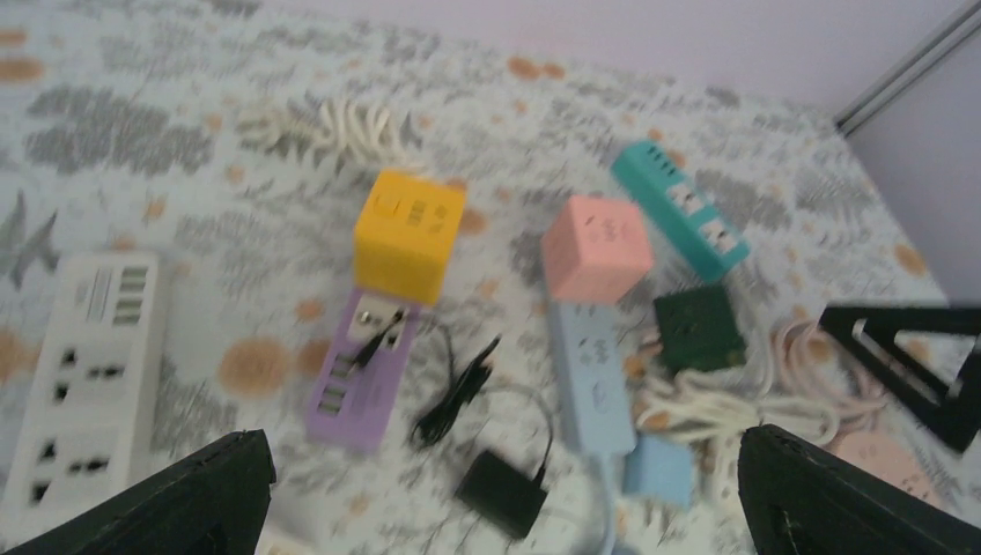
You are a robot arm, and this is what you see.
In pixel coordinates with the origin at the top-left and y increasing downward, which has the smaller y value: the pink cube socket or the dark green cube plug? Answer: the pink cube socket
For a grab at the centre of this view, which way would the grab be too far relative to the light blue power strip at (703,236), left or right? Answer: left
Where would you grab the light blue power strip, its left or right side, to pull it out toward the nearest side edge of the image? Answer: right
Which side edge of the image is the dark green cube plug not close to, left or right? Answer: left
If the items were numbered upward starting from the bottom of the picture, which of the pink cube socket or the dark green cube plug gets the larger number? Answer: the pink cube socket
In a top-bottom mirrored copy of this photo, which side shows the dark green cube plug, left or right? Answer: right
